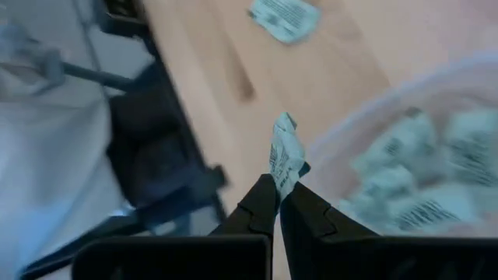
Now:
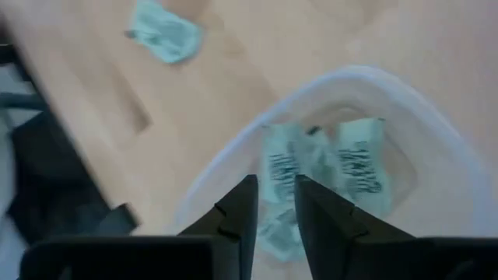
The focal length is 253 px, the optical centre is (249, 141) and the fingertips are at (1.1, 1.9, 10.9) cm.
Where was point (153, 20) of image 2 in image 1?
[273, 2]
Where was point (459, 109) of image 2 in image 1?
out of view
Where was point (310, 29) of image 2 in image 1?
[439, 16]
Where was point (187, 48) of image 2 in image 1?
[302, 30]
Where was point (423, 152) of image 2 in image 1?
out of view
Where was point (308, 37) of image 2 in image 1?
[435, 24]
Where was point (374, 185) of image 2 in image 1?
[489, 179]
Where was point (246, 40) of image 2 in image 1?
[365, 24]
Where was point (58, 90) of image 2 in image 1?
[174, 56]
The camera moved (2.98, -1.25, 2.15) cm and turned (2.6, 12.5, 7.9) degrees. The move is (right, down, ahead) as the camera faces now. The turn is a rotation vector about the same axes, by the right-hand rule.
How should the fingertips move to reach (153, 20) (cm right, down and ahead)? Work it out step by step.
In image 1: (273, 2)
Lens distortion: small
Without the rotation = (273, 2) rotated by (-2.6, -12.5, -7.9) degrees = (199, 17)
Shift in x = 199 − 153 = 46 px
Pixels from centre = 199 − 249 = -50 px
Depth = (focal length × move right − pixels from centre × move ahead) / shift = (253 × 2.98 − (-50) × 2.15) / 46 = (753.94 − (-107.5)) / 46 = 861.44 / 46 = 18.7 cm
Right of the camera = (x − centre x) × depth / focal length = (153 − 249) × 18.7 / 253 = -7.1 cm
Down from the camera = (y − centre y) × depth / focal length = (20 − 141) × 18.7 / 253 = -8.9 cm
From the fingertips = (right, down, depth) − fingertips = (-7.1, -8.9, 18.7) − (1.1, 1.9, 10.9) = (-8.2, -10.8, 7.8) cm
Between the fingers? no
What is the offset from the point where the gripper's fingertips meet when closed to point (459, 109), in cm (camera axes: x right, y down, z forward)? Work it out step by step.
In image 1: out of view, so can't triangulate
Depth ≈ 12.3 cm
Right of the camera = (x − centre x) × depth / focal length = (459 − 249) × 12.3 / 253 = 10.2 cm
Down from the camera = (y − centre y) × depth / focal length = (109 − 141) × 12.3 / 253 = -1.6 cm
From the fingertips = (right, down, depth) − fingertips = (10.2, -1.6, 12.3) − (1.1, 1.9, 10.9) = (9.1, -3.5, 1.4) cm
Between the fingers? no
